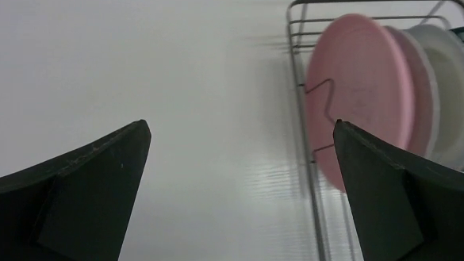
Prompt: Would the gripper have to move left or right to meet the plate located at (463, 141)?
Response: Right.

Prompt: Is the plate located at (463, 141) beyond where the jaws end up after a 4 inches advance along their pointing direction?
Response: No.

